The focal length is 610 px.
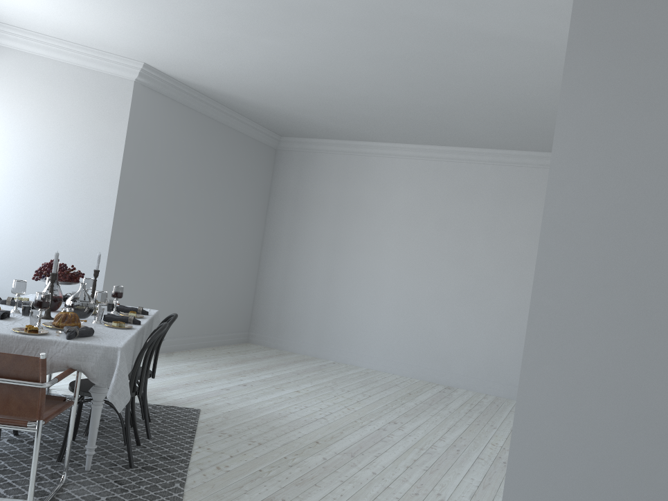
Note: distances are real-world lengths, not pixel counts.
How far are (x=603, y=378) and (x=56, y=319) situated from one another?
9.92ft

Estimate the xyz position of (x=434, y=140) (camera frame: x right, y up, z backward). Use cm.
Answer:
(138, 152, -848)

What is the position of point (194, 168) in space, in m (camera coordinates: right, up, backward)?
(-1.83, 1.07, -8.03)

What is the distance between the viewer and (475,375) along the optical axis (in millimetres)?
8498

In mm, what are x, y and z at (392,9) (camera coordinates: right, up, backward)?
(421, 1748, -4463)

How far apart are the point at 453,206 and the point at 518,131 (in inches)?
67.5

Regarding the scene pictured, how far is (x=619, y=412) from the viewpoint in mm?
1915

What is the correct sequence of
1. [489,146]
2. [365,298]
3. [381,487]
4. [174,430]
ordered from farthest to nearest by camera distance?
[365,298], [489,146], [174,430], [381,487]

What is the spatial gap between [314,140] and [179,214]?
8.83ft

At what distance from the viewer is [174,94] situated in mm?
7395

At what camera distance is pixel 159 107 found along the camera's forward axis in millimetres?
7269

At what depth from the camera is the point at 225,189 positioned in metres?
8.76

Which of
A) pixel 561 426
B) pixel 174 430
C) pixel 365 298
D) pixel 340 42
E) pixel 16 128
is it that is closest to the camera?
pixel 561 426

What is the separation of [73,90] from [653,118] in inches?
240

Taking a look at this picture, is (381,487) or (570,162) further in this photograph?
(381,487)

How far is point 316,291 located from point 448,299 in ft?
6.74

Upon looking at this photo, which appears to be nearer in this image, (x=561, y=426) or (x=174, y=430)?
(x=561, y=426)

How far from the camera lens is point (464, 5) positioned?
4.24 meters

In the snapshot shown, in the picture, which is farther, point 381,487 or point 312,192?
point 312,192

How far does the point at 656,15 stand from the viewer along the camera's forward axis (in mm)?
1962

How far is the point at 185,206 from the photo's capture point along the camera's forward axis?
797cm

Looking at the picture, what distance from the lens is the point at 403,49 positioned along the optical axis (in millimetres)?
5224

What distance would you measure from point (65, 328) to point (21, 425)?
0.69m
